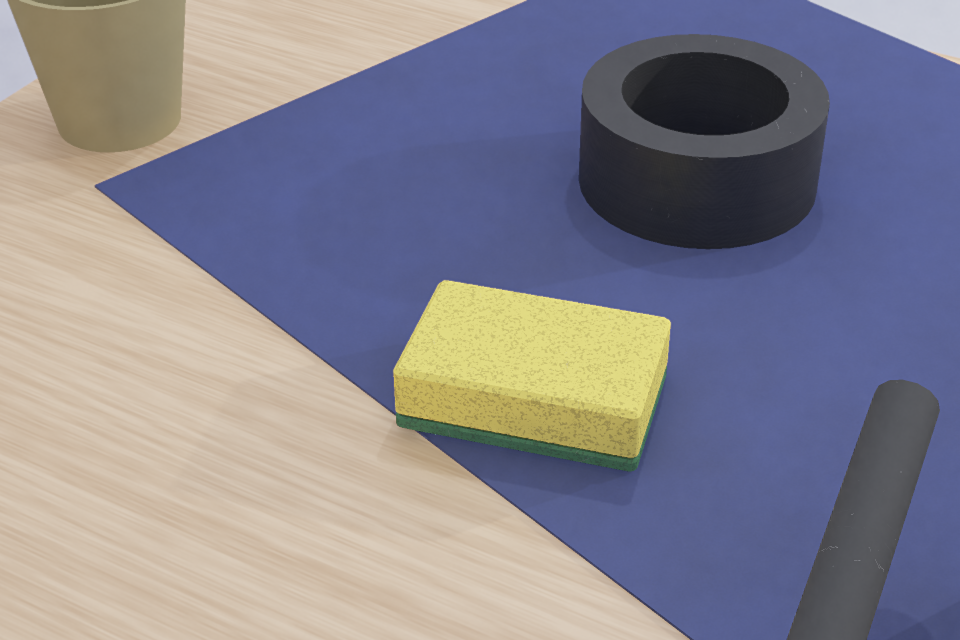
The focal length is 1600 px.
- measured depth of the sponge at 533,374: 24 inches
- the sponge at 533,374 real-world length: 4 inches
- the roll of tape at 701,171 est. width: 4 inches
